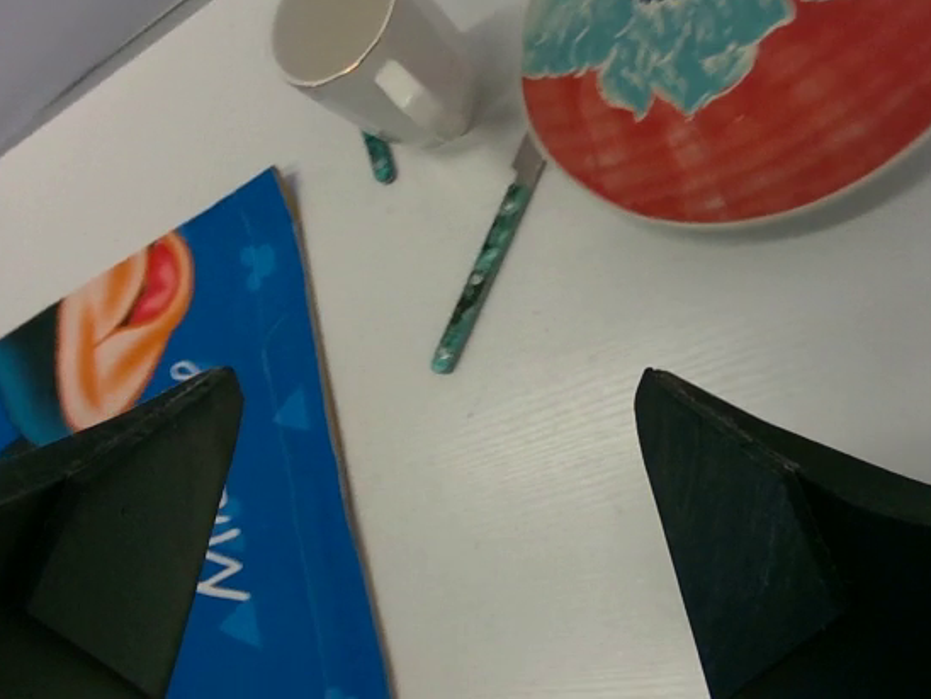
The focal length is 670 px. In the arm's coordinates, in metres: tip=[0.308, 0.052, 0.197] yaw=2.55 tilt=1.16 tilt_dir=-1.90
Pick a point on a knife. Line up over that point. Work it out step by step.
Knife: pixel (529, 164)
Spot straight below the gripper: (663, 415)
Error right in the picture ~ -0.062 m
Error up in the picture ~ 0.142 m
Picture right, in the arm's axes = (cos(yaw), sin(yaw)) = (cos(2.55), sin(2.55)) = (-0.830, 0.558)
Picture up, in the arm's axes = (-sin(yaw), cos(yaw)) = (-0.558, -0.830)
Move = error right * picture right + error up * picture up = -0.062 * (-0.830, 0.558) + 0.142 * (-0.558, -0.830) = (-0.028, -0.152) m
New position = tip + move = (0.308, 0.052) + (-0.028, -0.152) = (0.280, -0.100) m
Length of the move = sqrt((-0.028)**2 + (-0.152)**2) = 0.155 m
Lined up to begin with (within 0.02 m)? 0.155 >= 0.02, so no
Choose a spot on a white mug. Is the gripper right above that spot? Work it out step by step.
White mug: pixel (400, 94)
Spot straight below the gripper: (663, 415)
Error right in the picture ~ -0.083 m
Error up in the picture ~ 0.145 m
Picture right, in the arm's axes = (cos(yaw), sin(yaw)) = (cos(2.55), sin(2.55)) = (-0.830, 0.558)
Picture up, in the arm's axes = (-sin(yaw), cos(yaw)) = (-0.558, -0.830)
Move = error right * picture right + error up * picture up = -0.083 * (-0.830, 0.558) + 0.145 * (-0.558, -0.830) = (-0.012, -0.167) m
New position = tip + move = (0.308, 0.052) + (-0.012, -0.167) = (0.296, -0.115) m
Length of the move = sqrt((-0.012)**2 + (-0.167)**2) = 0.167 m
Lined up (within 0.02 m)? 0.167 >= 0.02, so no
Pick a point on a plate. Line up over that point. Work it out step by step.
Plate: pixel (739, 48)
Spot straight below the gripper: (663, 415)
Error right in the picture ~ 0.053 m
Error up in the picture ~ 0.173 m
Picture right, in the arm's axes = (cos(yaw), sin(yaw)) = (cos(2.55), sin(2.55)) = (-0.830, 0.558)
Picture up, in the arm's axes = (-sin(yaw), cos(yaw)) = (-0.558, -0.830)
Move = error right * picture right + error up * picture up = 0.053 * (-0.830, 0.558) + 0.173 * (-0.558, -0.830) = (-0.141, -0.114) m
New position = tip + move = (0.308, 0.052) + (-0.141, -0.114) = (0.167, -0.062) m
Length of the move = sqrt((-0.141)**2 + (-0.114)**2) = 0.181 m
Lined up to begin with (within 0.02 m)? 0.181 >= 0.02, so no
